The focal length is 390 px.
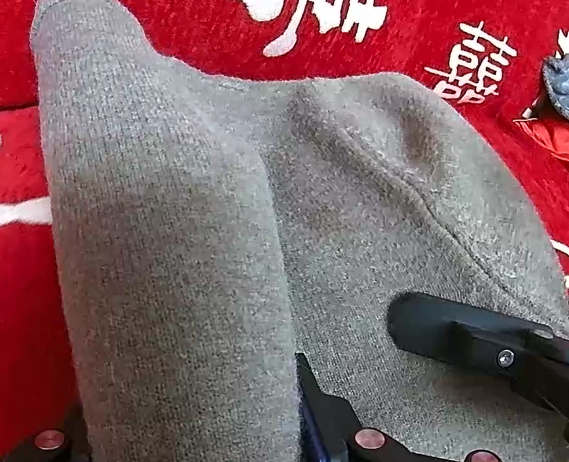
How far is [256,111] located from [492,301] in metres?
0.12

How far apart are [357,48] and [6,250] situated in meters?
0.39

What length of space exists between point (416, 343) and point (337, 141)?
0.280 ft

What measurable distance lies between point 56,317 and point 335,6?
362mm

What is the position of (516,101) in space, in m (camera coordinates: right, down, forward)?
(0.442, -0.244, 0.623)

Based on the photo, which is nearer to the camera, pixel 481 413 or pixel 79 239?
pixel 79 239

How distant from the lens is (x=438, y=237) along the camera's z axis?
13.8cm

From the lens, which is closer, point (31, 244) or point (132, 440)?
point (132, 440)

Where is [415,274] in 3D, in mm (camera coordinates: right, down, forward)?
(46, 14, 133)

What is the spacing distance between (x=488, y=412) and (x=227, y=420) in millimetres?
101

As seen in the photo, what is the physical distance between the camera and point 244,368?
0.08 metres

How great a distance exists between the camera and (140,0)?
262 mm

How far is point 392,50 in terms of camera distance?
43.4cm

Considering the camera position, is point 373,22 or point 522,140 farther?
point 522,140

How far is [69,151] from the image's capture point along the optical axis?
9.0 centimetres

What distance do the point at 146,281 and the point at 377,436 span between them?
0.06 meters

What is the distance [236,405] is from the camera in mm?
73

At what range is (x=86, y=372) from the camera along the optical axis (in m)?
0.07

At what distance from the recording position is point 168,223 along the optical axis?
3.29 inches

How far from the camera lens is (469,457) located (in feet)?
0.23

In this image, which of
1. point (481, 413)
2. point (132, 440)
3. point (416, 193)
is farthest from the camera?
point (416, 193)

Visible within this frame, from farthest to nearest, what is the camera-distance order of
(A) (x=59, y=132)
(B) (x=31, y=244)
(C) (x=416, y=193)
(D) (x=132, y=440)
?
(B) (x=31, y=244) > (C) (x=416, y=193) > (A) (x=59, y=132) > (D) (x=132, y=440)

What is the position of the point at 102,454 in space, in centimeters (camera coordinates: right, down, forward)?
(-3.4, 4.4, 6.2)
